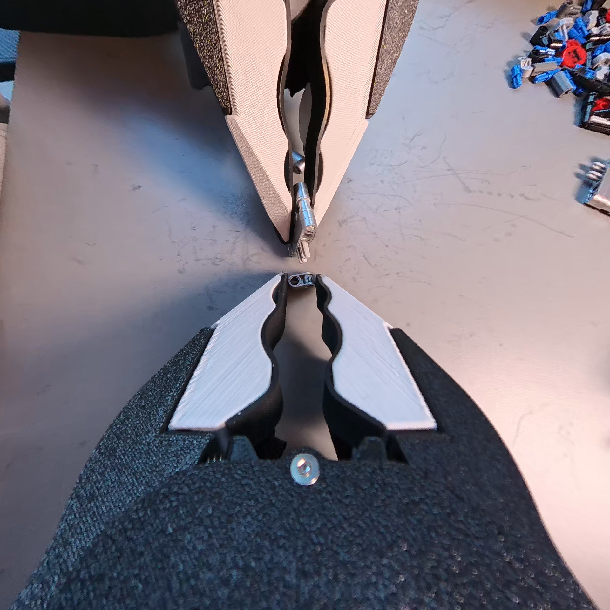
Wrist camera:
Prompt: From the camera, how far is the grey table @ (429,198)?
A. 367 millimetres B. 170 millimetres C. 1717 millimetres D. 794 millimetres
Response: B

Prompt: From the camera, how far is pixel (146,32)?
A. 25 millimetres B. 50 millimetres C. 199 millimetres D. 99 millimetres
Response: C

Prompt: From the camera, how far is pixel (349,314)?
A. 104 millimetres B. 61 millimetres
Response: A

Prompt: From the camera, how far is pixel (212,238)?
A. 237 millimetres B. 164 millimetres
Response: B

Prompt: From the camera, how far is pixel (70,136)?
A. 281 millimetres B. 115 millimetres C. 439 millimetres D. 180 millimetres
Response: D

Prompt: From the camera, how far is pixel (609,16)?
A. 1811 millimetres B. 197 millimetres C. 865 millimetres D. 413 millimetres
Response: B

